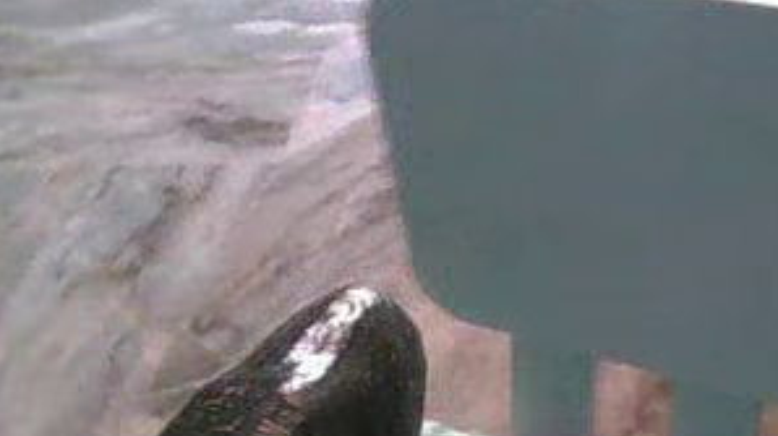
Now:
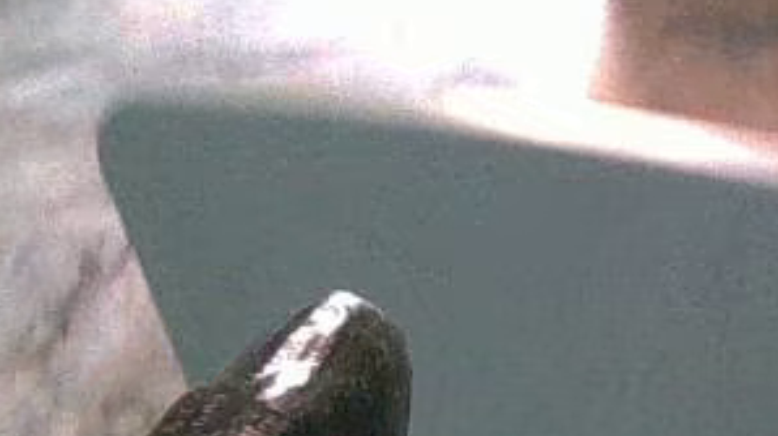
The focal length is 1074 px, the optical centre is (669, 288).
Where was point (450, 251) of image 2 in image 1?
[687, 111]
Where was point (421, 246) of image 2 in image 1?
[661, 106]
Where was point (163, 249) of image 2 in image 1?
[410, 108]
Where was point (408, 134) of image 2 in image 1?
[666, 3]
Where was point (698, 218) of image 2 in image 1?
out of view
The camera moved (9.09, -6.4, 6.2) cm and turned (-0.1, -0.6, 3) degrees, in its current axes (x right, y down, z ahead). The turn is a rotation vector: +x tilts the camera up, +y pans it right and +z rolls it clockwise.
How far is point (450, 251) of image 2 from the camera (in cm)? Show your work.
Same point in image 1: (687, 111)
Lens distortion: small
Corrected for the turn = (687, 111) rotated by (0.1, 0.6, -3) degrees = (689, 108)
Disparity in x = 689 - 450 = 239 px
Pixels from centre = 689 - 669 = 20 px
Depth = (focal length * move right - pixels from centre * move ahead) / disparity = (1074 * 9.09 - 20 * 6.2) / 239 = (9762.66 - 124) / 239 = 9638.66 / 239 = 40.3 cm
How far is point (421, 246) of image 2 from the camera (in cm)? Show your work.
Same point in image 1: (661, 106)
Lens distortion: small
Corrected for the turn = (661, 106) rotated by (0.1, 0.6, -3) degrees = (663, 104)
Disparity in x = 663 - 421 = 242 px
Pixels from centre = 663 - 669 = -6 px
Depth = (focal length * move right - pixels from centre * move ahead) / disparity = (1074 * 9.09 - (-6) * 6.2) / 242 = (9762.66 - (-37.2)) / 242 = 9799.86 / 242 = 40.5 cm
